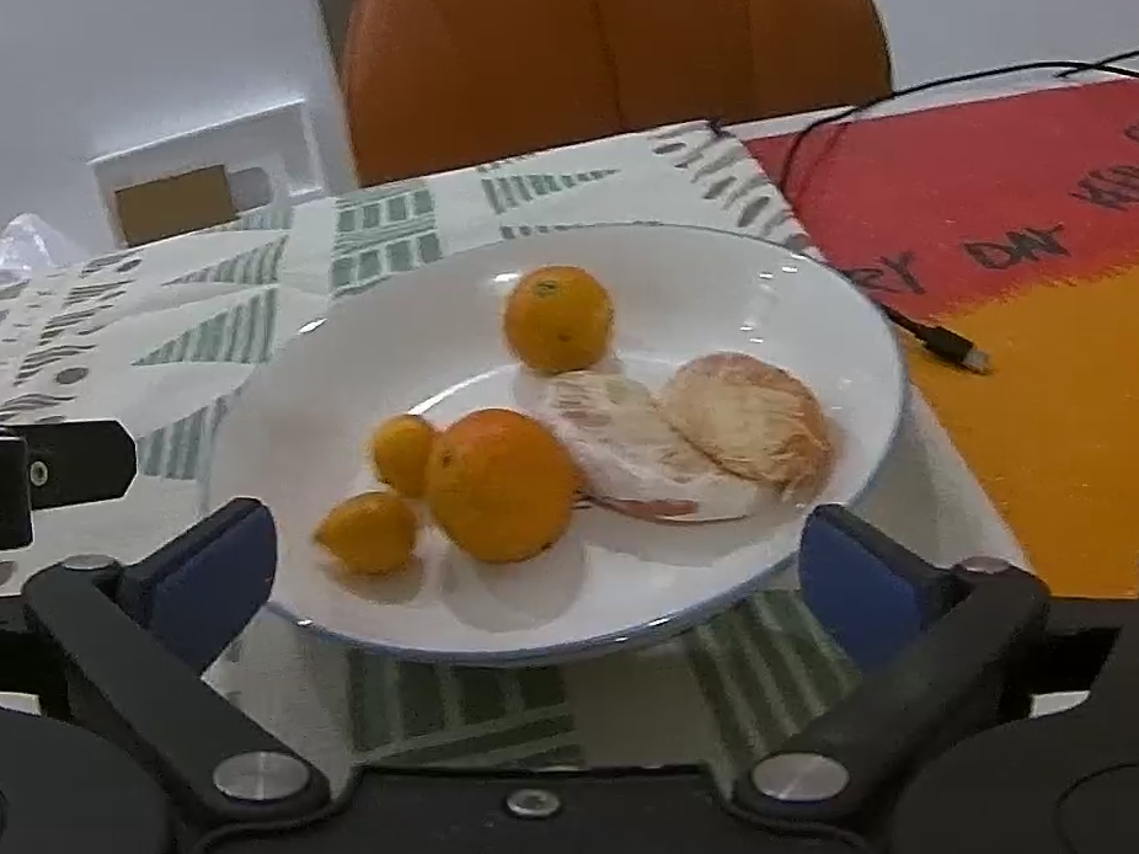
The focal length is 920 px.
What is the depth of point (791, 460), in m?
0.233
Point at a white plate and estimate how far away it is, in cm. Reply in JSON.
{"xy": [415, 342], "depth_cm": 33.9}
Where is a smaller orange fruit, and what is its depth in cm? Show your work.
Location: (557, 320)
Edges: (503, 320), (613, 320)
Span in the image = 613 − 503 = 110 px
Physical span ≈ 3.9 cm
Distance = focal length × physical span / span in the image = 920 × 3.9 / 110 = 32.6 cm
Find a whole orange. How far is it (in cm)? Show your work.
Location: (496, 476)
Edges: (457, 420), (543, 549)
Span in the image = √((543 − 457)² + (549 − 420)²) = 155 px
Physical span ≈ 4.3 cm
Distance = focal length × physical span / span in the image = 920 × 4.3 / 155 = 25.5 cm
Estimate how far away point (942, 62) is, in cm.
119.5
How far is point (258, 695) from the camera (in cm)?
22.4
